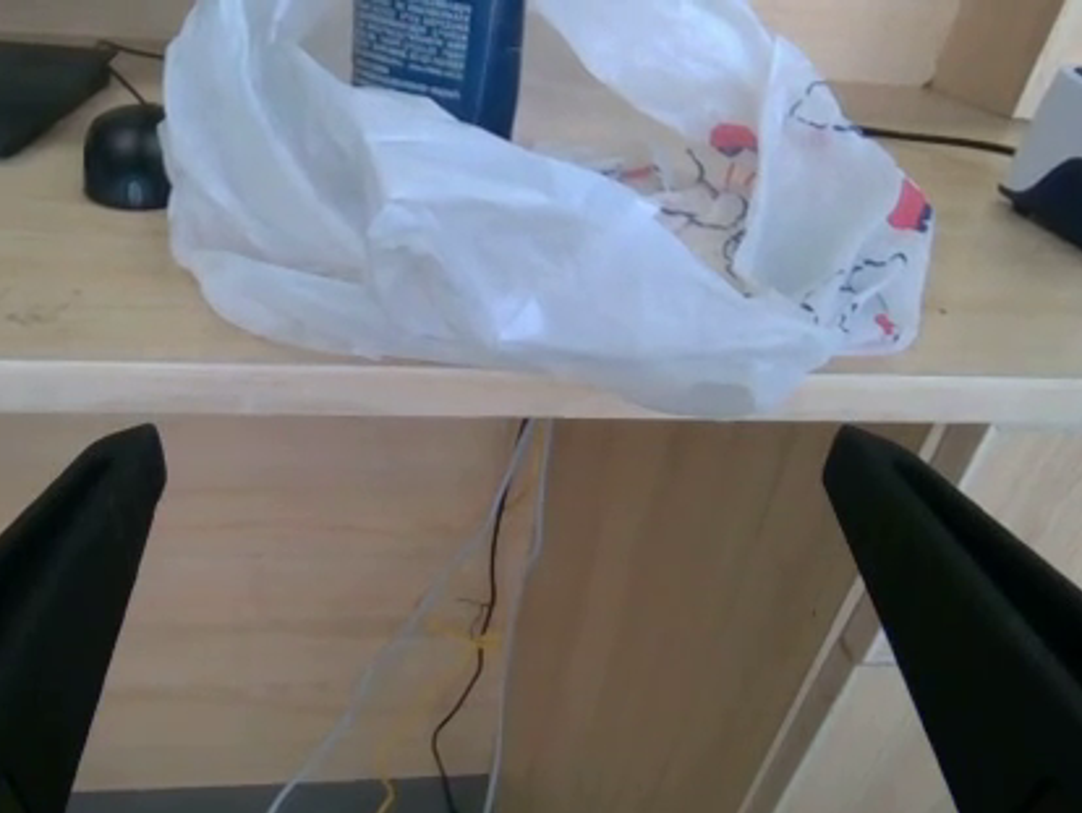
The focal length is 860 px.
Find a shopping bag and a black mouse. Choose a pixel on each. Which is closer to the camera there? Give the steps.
Shopping bag: pixel (516, 213), depth ~ 18.0 cm
Black mouse: pixel (126, 160), depth ~ 37.6 cm
Depths: 18.0 < 37.6
Answer: shopping bag
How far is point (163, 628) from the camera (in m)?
1.001
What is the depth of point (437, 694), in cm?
107.9
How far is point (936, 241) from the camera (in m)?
0.407
